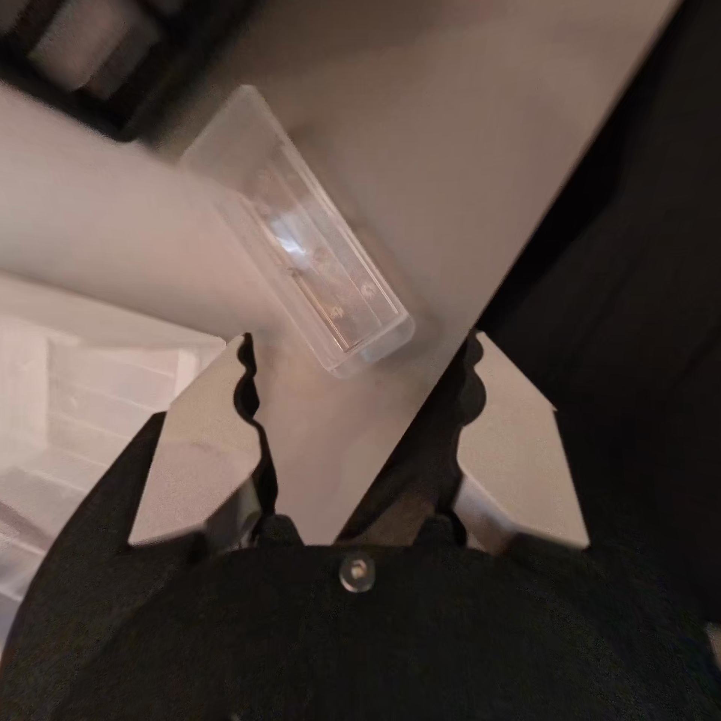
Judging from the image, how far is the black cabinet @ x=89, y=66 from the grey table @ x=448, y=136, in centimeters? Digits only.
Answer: 19.2
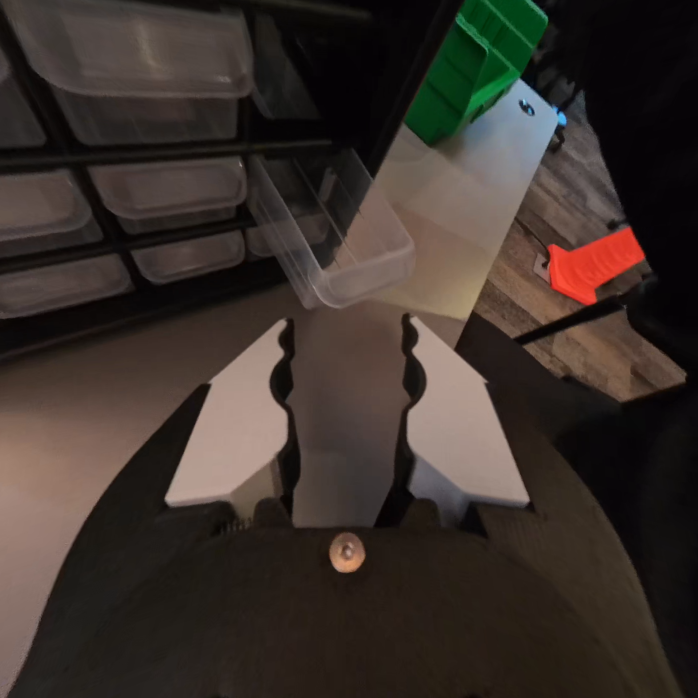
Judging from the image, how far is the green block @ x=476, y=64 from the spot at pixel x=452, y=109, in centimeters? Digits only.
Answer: 4.1
